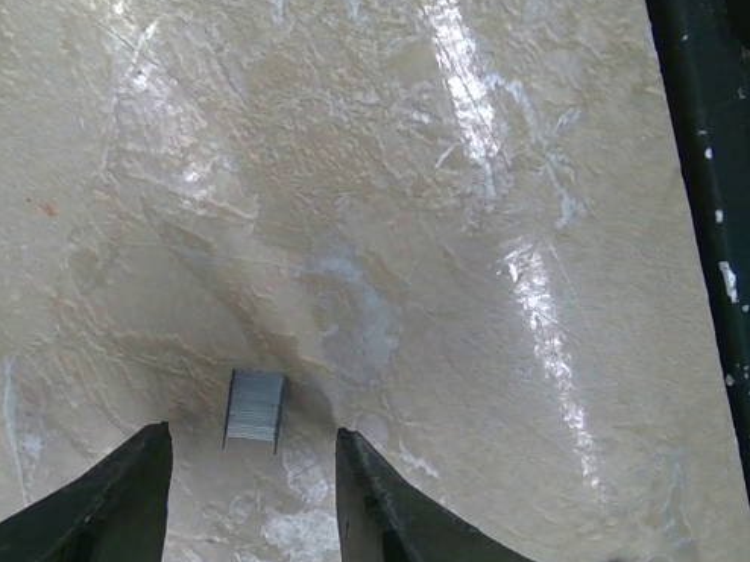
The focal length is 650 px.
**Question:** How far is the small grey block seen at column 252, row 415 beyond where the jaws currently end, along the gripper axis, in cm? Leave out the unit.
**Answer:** 0.9

